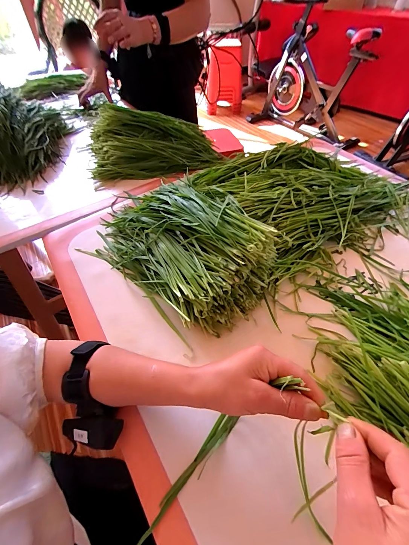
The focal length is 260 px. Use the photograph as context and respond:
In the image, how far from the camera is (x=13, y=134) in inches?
25.20

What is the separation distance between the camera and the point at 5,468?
22.8 centimetres

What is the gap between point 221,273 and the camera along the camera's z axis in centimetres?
35.6

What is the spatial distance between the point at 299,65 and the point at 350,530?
9.300ft

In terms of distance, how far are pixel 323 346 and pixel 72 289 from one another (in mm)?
405

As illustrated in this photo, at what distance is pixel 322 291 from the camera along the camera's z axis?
427 millimetres

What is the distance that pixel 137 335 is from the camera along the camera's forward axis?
38.6 centimetres

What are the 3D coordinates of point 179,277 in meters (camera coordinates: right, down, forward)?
(-0.036, 0.008, 0.375)

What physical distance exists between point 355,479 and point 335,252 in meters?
0.384

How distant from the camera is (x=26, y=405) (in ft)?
0.916

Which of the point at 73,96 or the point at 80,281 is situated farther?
the point at 73,96

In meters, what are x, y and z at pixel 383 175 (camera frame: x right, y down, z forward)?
(0.445, -0.240, 0.651)

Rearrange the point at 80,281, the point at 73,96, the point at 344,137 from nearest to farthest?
the point at 80,281, the point at 73,96, the point at 344,137

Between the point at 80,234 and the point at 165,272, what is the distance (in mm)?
240

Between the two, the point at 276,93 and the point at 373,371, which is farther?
the point at 276,93

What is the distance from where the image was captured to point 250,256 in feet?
1.100

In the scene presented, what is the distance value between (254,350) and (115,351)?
17.0 centimetres

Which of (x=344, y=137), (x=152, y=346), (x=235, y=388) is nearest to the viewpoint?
(x=235, y=388)

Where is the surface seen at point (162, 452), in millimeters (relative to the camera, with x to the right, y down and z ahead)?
(-49, 212, 307)

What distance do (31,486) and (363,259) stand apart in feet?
1.799

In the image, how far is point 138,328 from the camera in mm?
394

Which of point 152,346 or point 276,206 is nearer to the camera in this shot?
point 152,346

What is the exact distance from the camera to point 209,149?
0.708 metres
